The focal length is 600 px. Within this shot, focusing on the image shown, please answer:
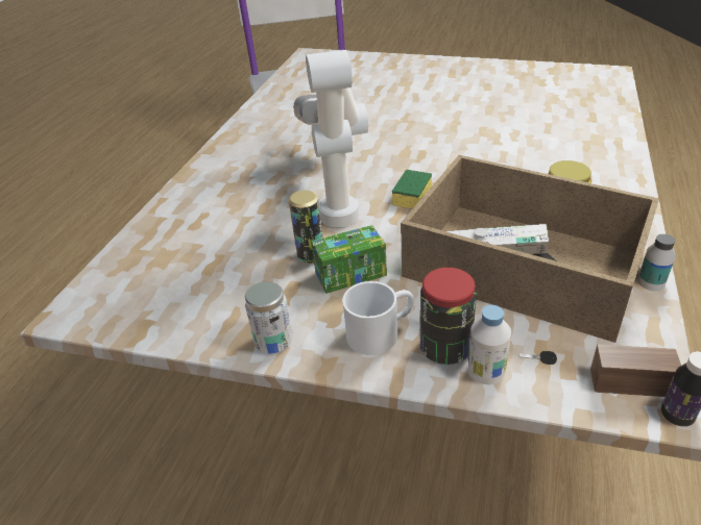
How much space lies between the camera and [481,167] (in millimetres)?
1166

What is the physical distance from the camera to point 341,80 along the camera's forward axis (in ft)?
3.277

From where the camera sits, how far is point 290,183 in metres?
1.372

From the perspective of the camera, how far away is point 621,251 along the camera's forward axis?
1101mm

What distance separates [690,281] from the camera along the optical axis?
2.056 meters

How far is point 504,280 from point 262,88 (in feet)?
3.681

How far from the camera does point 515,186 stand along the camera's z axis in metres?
1.151

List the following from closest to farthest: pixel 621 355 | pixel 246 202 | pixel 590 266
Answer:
pixel 621 355 < pixel 590 266 < pixel 246 202

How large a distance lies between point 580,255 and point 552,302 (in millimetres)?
199

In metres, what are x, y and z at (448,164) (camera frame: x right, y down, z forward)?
(0.228, -0.231, 1.397)

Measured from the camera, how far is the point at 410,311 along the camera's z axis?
1.020 m

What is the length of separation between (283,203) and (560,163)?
0.585 metres

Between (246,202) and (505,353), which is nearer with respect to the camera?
(505,353)

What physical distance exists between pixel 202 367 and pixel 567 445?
1.085 m

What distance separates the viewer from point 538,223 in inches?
46.12

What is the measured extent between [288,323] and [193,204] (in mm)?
499

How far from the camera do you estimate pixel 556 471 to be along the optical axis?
1538 millimetres

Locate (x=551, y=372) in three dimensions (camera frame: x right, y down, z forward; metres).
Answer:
(0.304, 0.167, 0.895)

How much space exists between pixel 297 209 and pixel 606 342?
56.1cm

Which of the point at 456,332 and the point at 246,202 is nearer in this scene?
the point at 456,332

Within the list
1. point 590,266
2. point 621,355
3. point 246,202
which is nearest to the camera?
point 621,355

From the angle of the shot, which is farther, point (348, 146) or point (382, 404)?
point (348, 146)

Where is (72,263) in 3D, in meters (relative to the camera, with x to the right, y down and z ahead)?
(-1.066, 0.002, 2.391)
